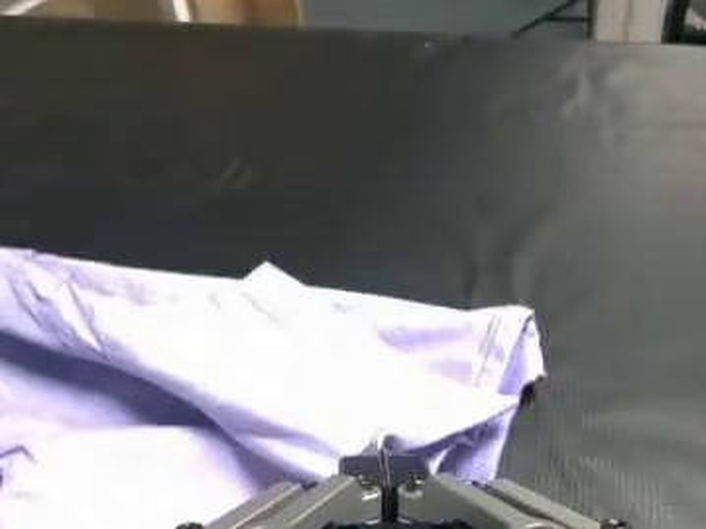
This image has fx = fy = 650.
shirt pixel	(x=69, y=390)
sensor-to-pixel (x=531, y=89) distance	0.502 meters.
